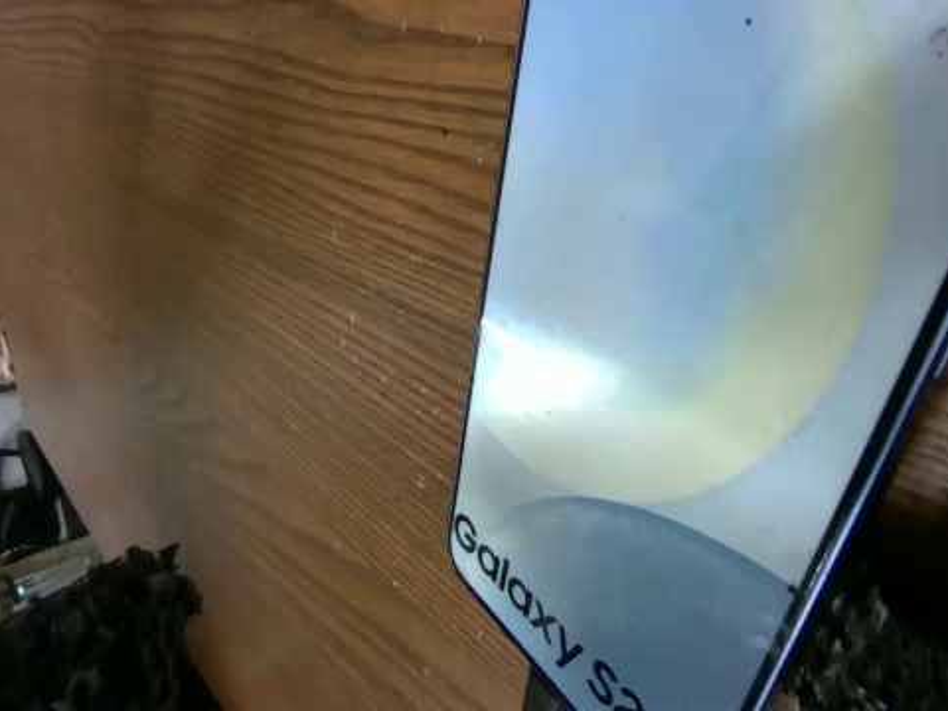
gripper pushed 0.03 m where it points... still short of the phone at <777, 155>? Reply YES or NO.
NO
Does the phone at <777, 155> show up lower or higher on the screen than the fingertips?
higher
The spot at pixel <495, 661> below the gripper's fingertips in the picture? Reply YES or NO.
YES
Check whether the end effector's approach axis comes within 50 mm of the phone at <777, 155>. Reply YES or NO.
NO
